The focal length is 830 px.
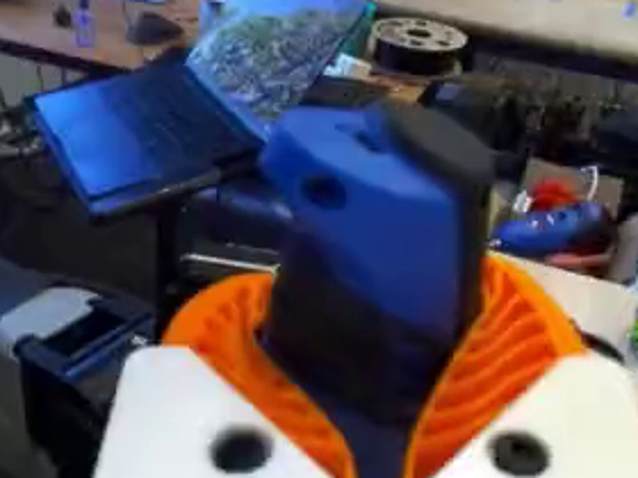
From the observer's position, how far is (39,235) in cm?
245.1

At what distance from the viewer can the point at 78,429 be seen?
0.399 m

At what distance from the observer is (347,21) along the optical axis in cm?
114.5

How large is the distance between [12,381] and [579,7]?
2.201 meters

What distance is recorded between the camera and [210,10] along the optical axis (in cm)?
165.0

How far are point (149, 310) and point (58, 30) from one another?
1.434m

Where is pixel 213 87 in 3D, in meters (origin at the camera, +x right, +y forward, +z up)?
(-0.155, 1.228, 0.224)

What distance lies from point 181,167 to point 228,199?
49.3 centimetres

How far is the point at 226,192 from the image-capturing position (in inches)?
60.48

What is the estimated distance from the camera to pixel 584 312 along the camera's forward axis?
831 millimetres

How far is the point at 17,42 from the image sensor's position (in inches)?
64.97

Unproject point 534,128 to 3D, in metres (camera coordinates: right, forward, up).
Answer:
(0.768, 2.933, 0.395)

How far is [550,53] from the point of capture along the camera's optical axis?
2076mm

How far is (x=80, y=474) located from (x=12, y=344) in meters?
0.072

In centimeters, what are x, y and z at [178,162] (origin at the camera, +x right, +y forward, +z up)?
(-17.6, 105.6, 9.7)

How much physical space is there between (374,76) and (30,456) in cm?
128.0

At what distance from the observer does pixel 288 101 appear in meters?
1.151
